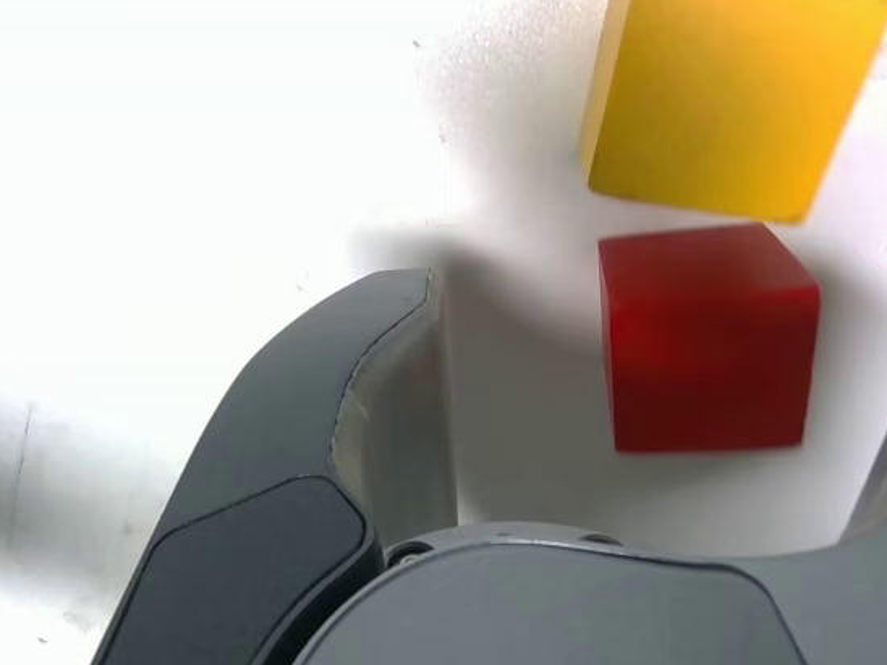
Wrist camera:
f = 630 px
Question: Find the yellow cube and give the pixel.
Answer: (732, 81)

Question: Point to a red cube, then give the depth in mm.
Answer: (706, 337), 125 millimetres

